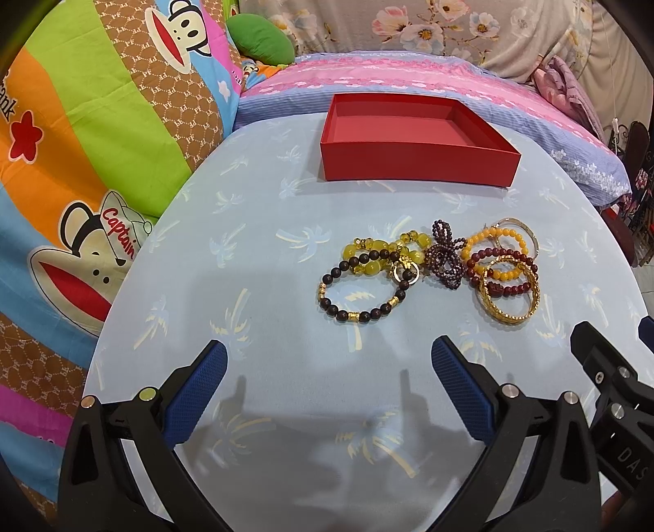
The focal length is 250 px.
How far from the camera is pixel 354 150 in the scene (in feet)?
0.797

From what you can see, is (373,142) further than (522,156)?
No

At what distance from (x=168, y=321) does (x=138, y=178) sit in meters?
0.226

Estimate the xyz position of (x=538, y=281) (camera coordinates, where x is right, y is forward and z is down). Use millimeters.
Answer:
(194, 169, 14)

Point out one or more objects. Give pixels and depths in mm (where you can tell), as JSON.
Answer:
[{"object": "light blue palm-print table", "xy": [285, 327], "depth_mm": 176}, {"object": "gold bangle", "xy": [510, 293]}, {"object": "empty red box", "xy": [416, 163], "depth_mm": 246}]

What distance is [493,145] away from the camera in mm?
267

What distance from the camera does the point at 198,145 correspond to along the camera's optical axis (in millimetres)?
360

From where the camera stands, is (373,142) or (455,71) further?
(455,71)

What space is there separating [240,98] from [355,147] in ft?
1.501

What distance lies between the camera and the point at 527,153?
0.313 meters

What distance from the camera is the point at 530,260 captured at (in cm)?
16.9

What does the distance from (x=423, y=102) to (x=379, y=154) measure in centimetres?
25.9

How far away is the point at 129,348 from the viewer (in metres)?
0.170

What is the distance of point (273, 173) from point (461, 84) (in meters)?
0.679

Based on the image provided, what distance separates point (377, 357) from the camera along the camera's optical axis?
15.6 cm

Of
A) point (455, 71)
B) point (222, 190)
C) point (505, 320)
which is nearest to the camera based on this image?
point (505, 320)

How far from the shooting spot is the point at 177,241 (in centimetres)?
24.7

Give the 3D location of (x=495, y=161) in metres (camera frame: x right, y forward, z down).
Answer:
(0.193, 0.223, -0.120)
